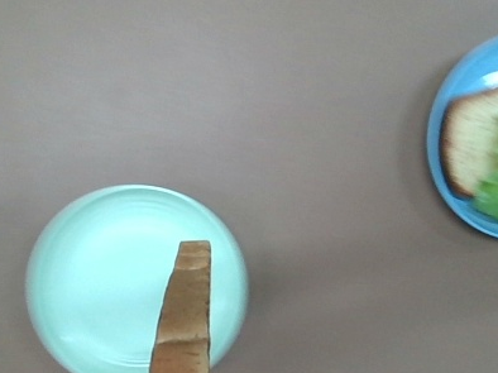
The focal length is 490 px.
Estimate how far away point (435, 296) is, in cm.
50.6
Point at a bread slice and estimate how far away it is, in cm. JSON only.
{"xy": [470, 129], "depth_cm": 46.2}
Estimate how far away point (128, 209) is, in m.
0.463
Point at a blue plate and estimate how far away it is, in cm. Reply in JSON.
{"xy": [101, 258], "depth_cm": 47.1}
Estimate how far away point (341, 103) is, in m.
0.473
